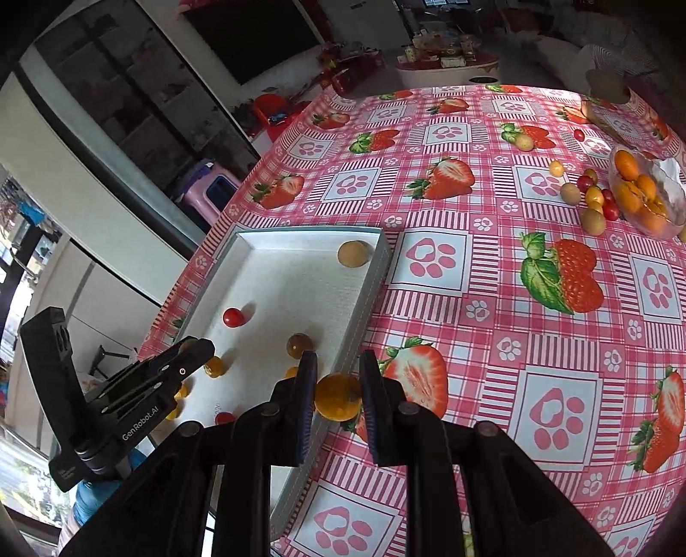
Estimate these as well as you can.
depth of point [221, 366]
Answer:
25.1 cm
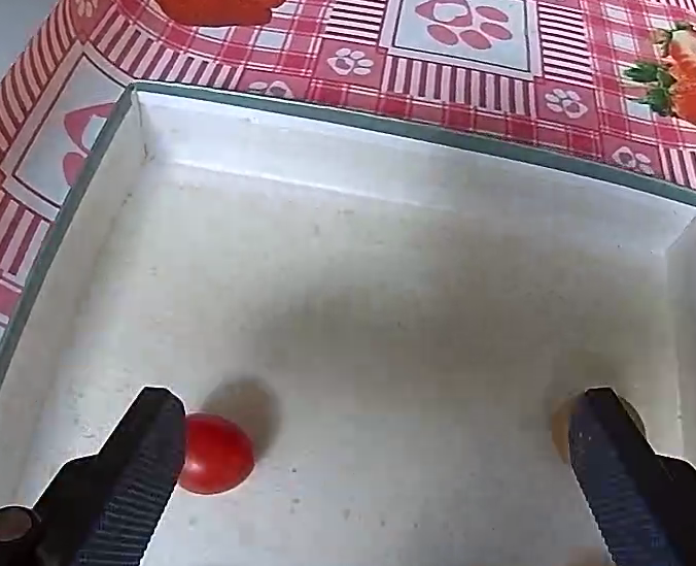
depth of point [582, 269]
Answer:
21.6 cm
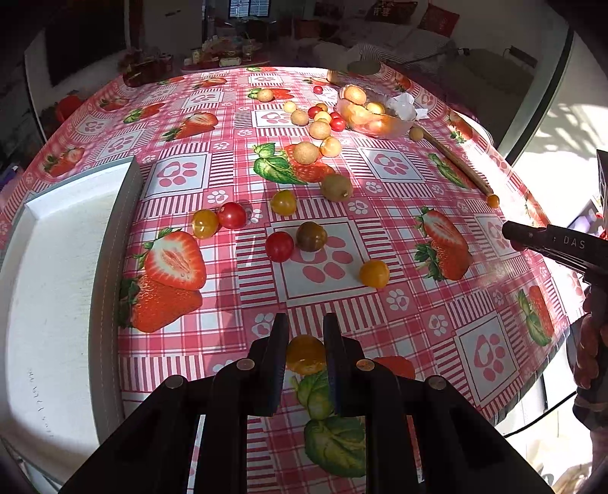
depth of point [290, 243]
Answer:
16.1 cm
